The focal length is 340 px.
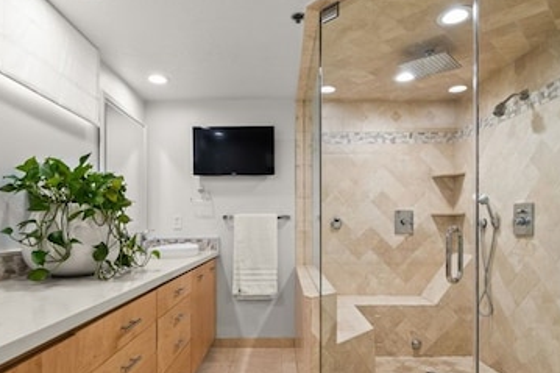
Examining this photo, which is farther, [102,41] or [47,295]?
[102,41]

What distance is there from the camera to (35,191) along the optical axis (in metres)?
1.36

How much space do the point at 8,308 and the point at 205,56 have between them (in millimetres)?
1818

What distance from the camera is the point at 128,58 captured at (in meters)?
2.29

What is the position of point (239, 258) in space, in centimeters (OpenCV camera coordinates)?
(-34, 62, 285)

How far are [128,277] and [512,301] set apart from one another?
218 centimetres

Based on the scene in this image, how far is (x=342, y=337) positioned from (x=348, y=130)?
157cm

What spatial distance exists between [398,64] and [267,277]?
6.11ft

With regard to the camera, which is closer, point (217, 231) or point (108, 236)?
point (108, 236)

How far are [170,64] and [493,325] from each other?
2.68 metres

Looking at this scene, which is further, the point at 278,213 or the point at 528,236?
the point at 278,213

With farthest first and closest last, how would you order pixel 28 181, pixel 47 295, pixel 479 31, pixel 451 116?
pixel 451 116 > pixel 479 31 > pixel 28 181 > pixel 47 295

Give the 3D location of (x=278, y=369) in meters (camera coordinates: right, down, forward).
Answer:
(-0.01, 1.36, 2.42)

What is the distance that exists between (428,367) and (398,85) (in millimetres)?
1989

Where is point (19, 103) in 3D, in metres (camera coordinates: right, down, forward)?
(-1.16, -0.36, 1.55)

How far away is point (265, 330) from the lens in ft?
9.43

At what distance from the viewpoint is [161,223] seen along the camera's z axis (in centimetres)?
298

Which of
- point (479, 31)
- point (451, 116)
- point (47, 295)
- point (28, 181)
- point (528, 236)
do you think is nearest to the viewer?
point (47, 295)

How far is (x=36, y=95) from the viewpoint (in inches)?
65.6

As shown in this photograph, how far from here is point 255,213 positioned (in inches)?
118

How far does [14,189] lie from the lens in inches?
52.6

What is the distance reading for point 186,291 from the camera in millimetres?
1931

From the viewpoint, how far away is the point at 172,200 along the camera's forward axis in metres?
3.01
